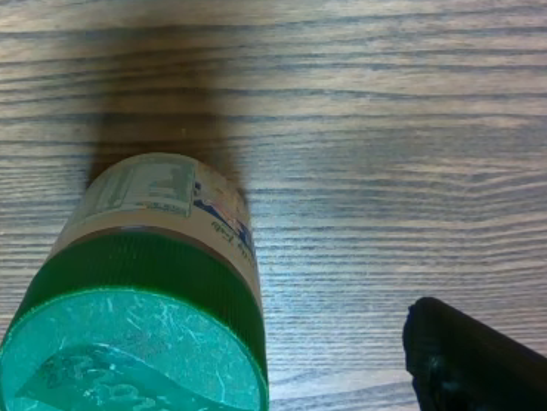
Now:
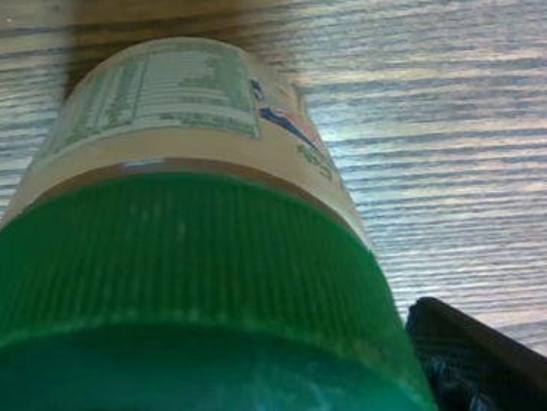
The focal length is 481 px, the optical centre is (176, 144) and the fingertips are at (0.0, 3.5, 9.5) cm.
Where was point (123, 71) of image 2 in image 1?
[121, 175]
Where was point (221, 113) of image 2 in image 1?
[169, 202]
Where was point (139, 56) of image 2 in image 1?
[132, 165]
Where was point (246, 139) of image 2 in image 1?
[180, 217]
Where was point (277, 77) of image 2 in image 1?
[217, 181]
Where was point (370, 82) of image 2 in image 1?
[281, 188]
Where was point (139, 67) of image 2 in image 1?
[130, 172]
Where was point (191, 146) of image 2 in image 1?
[148, 220]
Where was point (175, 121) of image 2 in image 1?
[142, 206]
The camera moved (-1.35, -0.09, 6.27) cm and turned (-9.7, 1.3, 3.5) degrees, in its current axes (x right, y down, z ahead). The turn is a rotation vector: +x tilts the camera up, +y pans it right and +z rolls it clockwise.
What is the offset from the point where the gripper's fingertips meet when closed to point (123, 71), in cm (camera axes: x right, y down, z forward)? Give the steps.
Same point in image 1: (121, 175)
Lens distortion: small
Without the rotation = (121, 175) rotated by (9.7, -1.3, -3.5) degrees = (109, 97)
Parallax in y = 97 - 71 = 26 px
Pixels from centre = 97 - 144 = -47 px
Depth = (focal length × move down - pixels from centre × move ahead) / parallax = (481 × (-0.09) - (-47) × 6.27) / 26 = (-43.29 - (-294.69)) / 26 = 251.4 / 26 = 9.7 cm
Right of the camera = (x - centre x) × depth / focal length = (123 - 176) × 9.7 / 481 = -1.1 cm
Down from the camera = (y - centre y) × depth / focal length = (71 - 144) × 9.7 / 481 = -1.5 cm
Offset = (right, down, depth) - fingertips = (-1.1, -1.5, 9.7) - (0.0, 3.5, 9.5) = (-1.1, -5.0, 0.2) cm
Between the fingers? no
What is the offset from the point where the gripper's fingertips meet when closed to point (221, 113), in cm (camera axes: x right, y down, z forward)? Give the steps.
Same point in image 1: (169, 202)
Lens distortion: small
Without the rotation = (169, 202) rotated by (9.7, -1.3, -3.5) degrees = (159, 121)
Parallax in x = 159 - 221 = -62 px
Pixels from centre = 159 - 176 = -17 px
Depth = (focal length × move right - pixels from centre × move ahead) / parallax = (481 × (-1.35) - (-17) × 6.27) / (-62) = (-649.35 - (-106.59)) / (-62) = -542.76 / (-62) = 8.8 cm
Right of the camera = (x - centre x) × depth / focal length = (221 - 176) × 8.8 / 481 = 0.8 cm
Down from the camera = (y - centre y) × depth / focal length = (113 - 144) × 8.8 / 481 = -0.6 cm
Offset = (right, down, depth) - fingertips = (0.8, -0.6, 8.8) - (0.0, 3.5, 9.5) = (0.8, -4.1, -0.7) cm
Between the fingers? no
